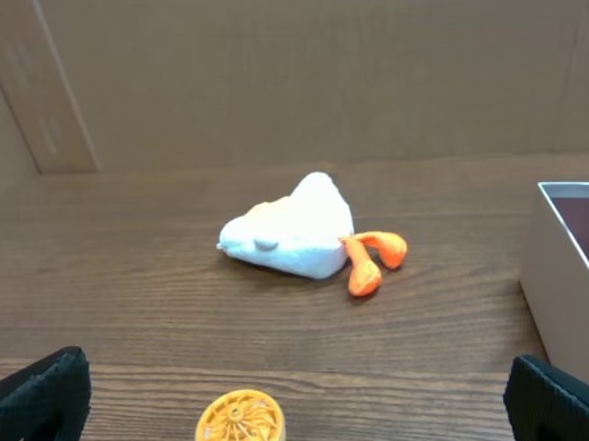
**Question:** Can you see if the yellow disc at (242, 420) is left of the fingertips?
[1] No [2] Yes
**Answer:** 2

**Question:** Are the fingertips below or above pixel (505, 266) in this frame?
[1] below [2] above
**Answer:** 1

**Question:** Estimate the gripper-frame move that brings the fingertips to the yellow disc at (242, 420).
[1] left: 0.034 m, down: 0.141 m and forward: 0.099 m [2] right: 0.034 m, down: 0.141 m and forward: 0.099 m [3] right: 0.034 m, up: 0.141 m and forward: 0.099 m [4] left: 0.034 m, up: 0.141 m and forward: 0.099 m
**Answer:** 1

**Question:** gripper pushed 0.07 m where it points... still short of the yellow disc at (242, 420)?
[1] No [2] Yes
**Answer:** 2

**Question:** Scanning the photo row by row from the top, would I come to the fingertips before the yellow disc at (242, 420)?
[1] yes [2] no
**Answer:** 1

